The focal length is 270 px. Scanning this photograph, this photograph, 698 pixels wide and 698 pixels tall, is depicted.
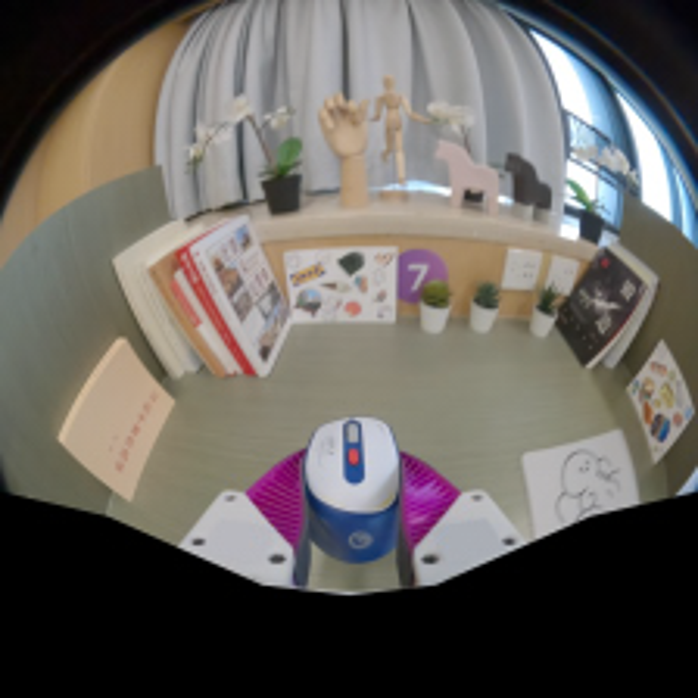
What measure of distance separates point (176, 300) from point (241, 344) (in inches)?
4.98

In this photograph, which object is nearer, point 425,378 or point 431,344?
point 425,378

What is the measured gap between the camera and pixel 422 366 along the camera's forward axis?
1.449ft

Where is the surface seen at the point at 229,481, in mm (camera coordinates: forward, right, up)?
(299, -157, -173)

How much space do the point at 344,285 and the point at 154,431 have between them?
43.3cm

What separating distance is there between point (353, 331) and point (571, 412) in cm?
43.4

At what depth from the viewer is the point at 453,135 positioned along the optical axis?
21.12 inches

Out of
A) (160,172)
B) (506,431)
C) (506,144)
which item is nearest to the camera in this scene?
(506,431)

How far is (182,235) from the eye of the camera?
0.399m

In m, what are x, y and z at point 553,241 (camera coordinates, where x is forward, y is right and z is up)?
(0.404, 0.415, 0.218)

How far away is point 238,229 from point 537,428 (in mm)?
570

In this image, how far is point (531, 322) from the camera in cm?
48.7

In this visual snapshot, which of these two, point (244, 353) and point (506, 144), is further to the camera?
point (506, 144)

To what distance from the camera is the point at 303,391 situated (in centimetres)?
41.6

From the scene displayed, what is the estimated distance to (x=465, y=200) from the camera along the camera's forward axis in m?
0.537

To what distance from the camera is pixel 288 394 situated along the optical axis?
41.2 cm

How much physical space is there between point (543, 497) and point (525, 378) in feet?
0.719

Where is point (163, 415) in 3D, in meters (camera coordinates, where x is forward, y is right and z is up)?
(0.371, -0.315, -0.115)

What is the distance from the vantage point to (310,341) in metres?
0.510

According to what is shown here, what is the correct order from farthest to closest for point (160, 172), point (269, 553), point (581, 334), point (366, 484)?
point (581, 334) > point (160, 172) > point (366, 484) > point (269, 553)

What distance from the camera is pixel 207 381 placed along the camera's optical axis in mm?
439

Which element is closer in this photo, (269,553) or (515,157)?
(269,553)

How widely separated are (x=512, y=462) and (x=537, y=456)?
4.4 cm
